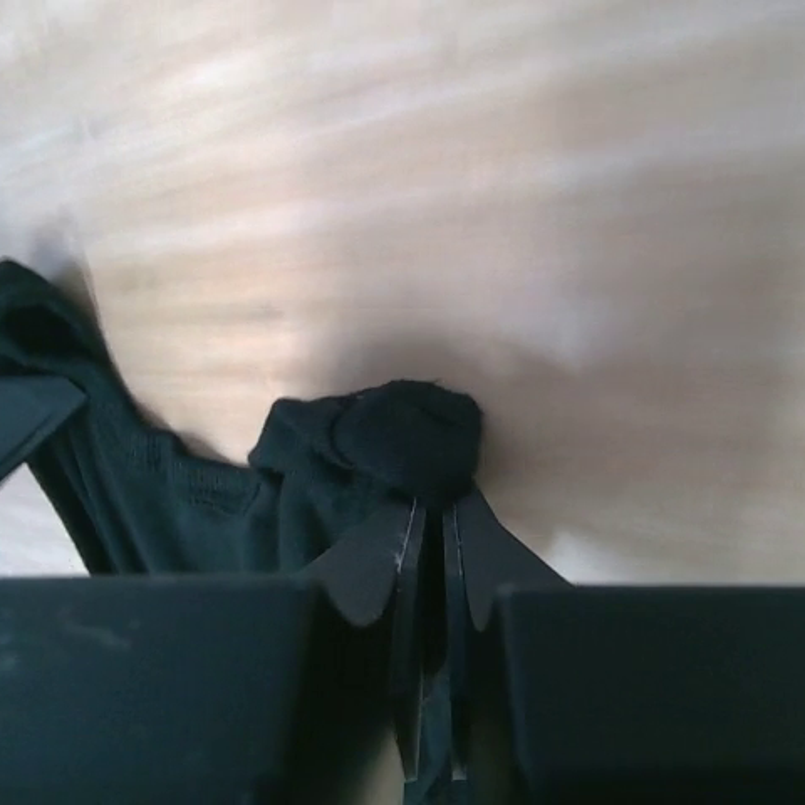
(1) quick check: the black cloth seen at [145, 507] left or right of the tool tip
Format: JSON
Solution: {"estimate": "left"}
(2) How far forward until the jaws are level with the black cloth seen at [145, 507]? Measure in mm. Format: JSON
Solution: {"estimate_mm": 30}
